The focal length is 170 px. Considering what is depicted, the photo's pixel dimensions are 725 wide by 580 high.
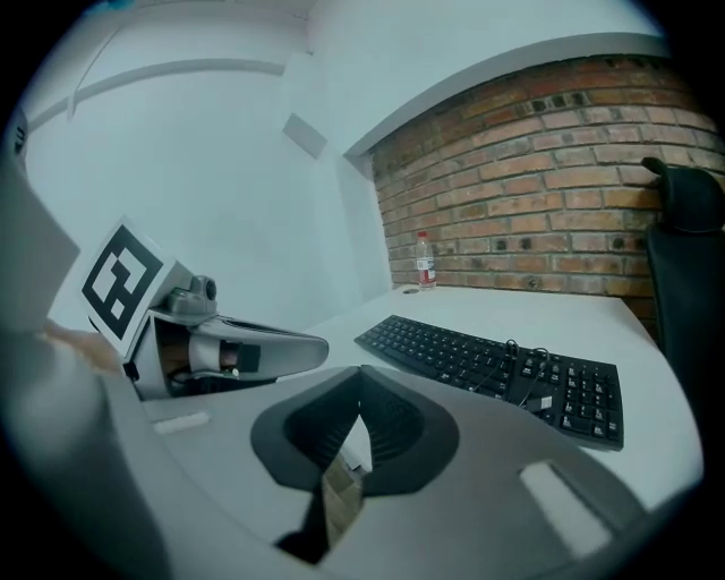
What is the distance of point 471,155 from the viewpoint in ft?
1.40

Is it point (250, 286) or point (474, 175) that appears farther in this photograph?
point (250, 286)

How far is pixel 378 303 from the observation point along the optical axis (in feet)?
2.05

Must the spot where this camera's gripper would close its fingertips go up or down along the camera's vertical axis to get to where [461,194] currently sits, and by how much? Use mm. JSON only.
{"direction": "up", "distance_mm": 361}

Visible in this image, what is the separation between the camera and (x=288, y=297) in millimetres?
698

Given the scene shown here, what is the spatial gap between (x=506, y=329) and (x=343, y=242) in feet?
2.16

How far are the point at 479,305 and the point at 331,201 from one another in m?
0.69

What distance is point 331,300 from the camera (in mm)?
805

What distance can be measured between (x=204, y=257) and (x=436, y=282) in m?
0.91

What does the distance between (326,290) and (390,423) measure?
2.432ft

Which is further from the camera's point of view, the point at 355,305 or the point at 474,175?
the point at 355,305

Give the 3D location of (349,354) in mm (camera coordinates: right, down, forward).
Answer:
(-26, 146, 343)

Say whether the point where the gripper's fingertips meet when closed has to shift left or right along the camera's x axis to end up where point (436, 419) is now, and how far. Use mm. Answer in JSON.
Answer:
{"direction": "right", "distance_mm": 35}

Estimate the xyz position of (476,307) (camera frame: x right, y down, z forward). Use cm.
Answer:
(30.9, 6.3, 41.2)

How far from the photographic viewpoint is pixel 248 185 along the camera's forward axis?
57.5 cm

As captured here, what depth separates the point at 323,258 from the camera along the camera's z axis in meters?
0.77

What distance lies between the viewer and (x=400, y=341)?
0.31 m

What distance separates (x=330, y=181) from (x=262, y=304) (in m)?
0.60

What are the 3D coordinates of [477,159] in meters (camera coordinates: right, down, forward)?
(0.373, -0.404, 0.418)

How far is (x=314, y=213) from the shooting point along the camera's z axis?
0.74 m

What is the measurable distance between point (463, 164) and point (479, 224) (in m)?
0.21

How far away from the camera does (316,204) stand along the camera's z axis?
74.2 centimetres

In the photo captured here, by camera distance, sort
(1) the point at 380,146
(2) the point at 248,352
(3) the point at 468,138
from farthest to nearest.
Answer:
(1) the point at 380,146
(3) the point at 468,138
(2) the point at 248,352

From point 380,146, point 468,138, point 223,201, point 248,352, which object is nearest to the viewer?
point 248,352

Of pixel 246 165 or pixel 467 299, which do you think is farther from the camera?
pixel 246 165

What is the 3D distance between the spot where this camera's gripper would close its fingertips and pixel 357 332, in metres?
0.33

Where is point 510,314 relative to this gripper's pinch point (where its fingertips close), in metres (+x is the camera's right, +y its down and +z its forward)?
(0.359, 0.018, 0.223)
